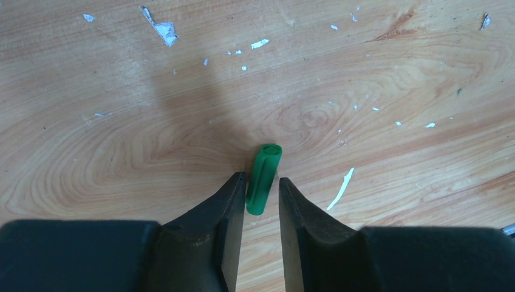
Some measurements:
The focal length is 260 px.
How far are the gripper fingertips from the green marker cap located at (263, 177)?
0.6 centimetres
